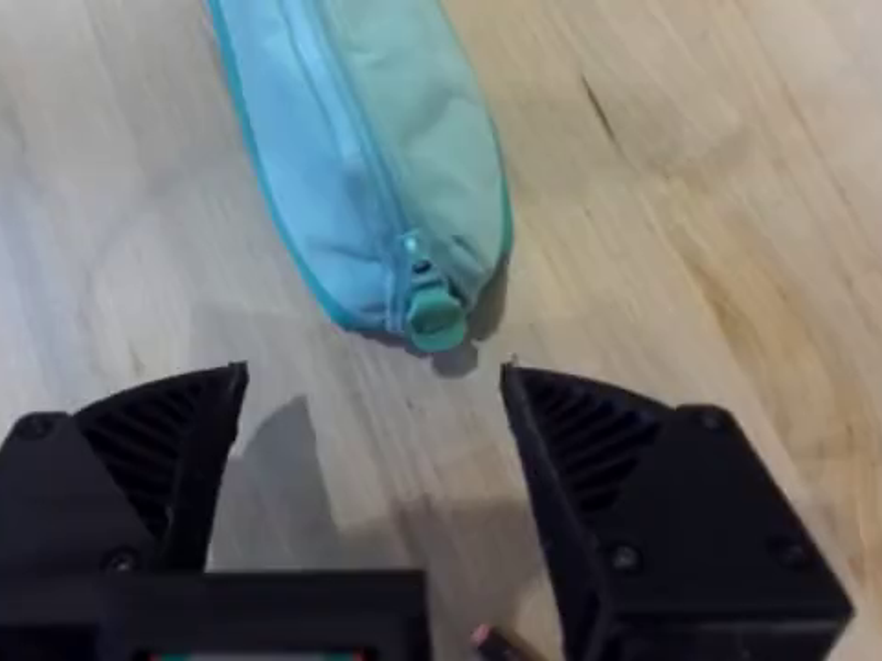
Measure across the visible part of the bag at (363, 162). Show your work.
True size ≈ 8.2 cm
Opposite edges: (265, 194), (491, 123)
Size in pixels = √((491 - 265)² + (194 - 123)²) = 237 px
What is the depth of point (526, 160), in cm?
26.9
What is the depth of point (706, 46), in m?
0.269
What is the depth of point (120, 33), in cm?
30.7
